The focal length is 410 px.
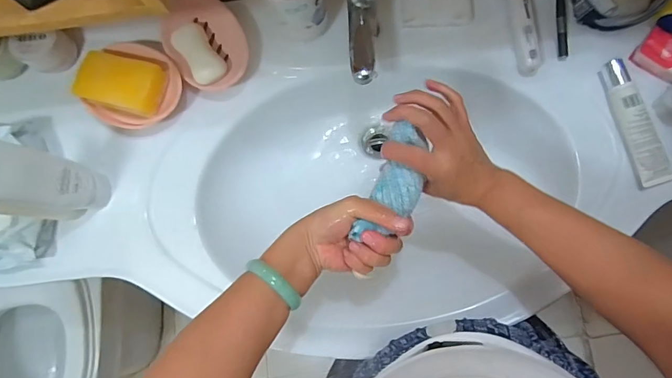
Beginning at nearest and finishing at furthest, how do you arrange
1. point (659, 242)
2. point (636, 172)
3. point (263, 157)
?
point (636, 172) < point (263, 157) < point (659, 242)

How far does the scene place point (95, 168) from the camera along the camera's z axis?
63.2cm

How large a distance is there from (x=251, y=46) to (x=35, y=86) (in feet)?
1.119

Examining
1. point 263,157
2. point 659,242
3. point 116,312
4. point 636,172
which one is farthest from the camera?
point 116,312

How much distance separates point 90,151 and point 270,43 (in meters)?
0.307

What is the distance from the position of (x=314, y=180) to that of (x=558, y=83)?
0.408 m

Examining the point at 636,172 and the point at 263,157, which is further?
the point at 263,157

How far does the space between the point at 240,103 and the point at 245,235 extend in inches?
8.00

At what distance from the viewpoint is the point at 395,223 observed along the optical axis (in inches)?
15.65

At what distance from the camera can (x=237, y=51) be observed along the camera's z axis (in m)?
0.610

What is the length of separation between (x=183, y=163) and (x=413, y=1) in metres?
0.414

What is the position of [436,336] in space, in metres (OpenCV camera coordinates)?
(0.110, 0.159, 0.440)

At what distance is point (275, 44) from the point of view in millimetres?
656

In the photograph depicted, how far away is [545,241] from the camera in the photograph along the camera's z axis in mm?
387

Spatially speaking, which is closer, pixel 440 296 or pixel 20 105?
pixel 440 296

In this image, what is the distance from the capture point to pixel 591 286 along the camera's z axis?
358 mm

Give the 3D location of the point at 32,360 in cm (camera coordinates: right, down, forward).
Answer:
(-77.3, 44.2, 116.5)

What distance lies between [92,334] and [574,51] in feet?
3.894

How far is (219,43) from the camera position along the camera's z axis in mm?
615

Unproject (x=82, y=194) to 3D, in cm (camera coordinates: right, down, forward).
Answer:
(-32.6, 0.6, 57.7)

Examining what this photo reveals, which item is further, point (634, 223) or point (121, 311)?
point (121, 311)

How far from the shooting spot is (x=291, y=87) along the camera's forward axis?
26.46 inches

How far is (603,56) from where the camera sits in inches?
21.95
